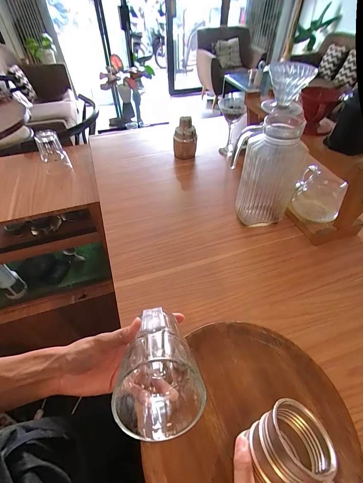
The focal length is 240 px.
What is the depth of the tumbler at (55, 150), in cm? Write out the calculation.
Endpoints: (41, 131), (61, 173)
Actual size ≈ 16.3 cm
Size in the image = √((61 − 41)² + (173 − 131)²) = 47 px
Distance from the camera = focal length × actual size ÷ size in the image = 240 × 16.3 ÷ 47 = 83.2 cm
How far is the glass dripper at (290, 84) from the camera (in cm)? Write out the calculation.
Endpoints: (292, 61), (292, 112)
Actual size ≈ 12.9 cm
Size in the image = 112 − 61 = 51 px
Distance from the camera = focal length × actual size ÷ size in the image = 240 × 12.9 ÷ 51 = 60.7 cm
